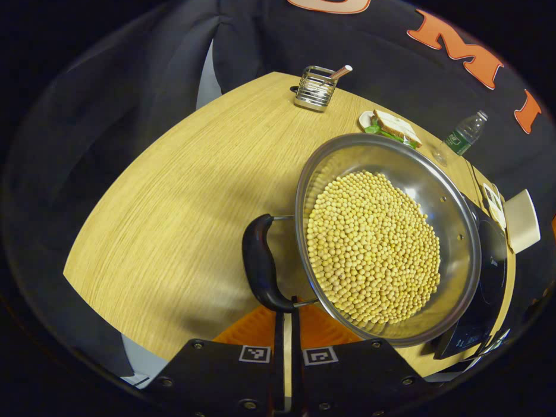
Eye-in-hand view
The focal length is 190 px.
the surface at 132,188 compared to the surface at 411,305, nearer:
The surface at 411,305.
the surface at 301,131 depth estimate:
0.294 m.
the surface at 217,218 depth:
0.193 m.
